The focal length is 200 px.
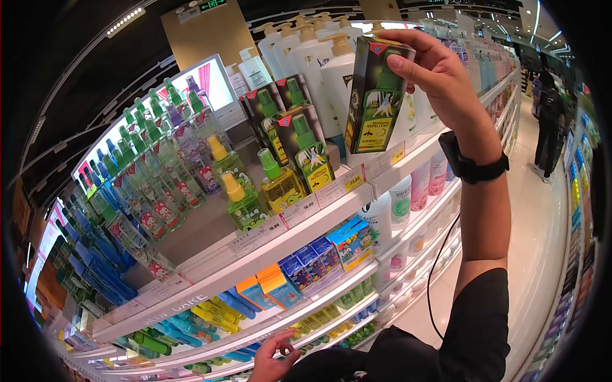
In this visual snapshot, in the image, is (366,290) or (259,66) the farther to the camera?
(366,290)

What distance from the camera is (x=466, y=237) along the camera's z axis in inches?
9.09

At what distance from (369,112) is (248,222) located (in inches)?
8.90

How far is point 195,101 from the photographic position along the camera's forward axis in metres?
0.306

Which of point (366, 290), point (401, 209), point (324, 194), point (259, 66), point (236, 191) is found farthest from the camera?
point (366, 290)

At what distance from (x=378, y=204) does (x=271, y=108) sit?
30.2 centimetres

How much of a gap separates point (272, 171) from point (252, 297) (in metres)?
0.328

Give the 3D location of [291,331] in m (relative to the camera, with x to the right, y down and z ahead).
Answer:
(-0.032, 0.290, 0.331)

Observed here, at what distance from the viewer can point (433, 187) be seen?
0.562 m

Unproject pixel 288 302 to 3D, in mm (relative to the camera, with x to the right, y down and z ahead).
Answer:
(-45, 270, 422)

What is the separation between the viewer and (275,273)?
0.402 meters

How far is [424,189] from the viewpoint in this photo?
0.521 metres

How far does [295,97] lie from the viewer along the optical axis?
1.092ft

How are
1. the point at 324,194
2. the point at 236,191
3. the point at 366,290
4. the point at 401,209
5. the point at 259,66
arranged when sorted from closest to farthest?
the point at 236,191 → the point at 324,194 → the point at 401,209 → the point at 259,66 → the point at 366,290

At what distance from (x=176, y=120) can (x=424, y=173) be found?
0.620 metres

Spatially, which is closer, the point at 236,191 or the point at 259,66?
the point at 236,191

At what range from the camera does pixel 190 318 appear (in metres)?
0.376

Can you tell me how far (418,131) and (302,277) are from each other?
42.4 cm

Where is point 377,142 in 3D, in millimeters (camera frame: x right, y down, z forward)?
(96, -67, 249)

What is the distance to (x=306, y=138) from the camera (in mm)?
270

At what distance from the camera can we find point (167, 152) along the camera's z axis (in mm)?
308

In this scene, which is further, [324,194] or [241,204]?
[324,194]

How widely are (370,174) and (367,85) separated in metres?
0.184
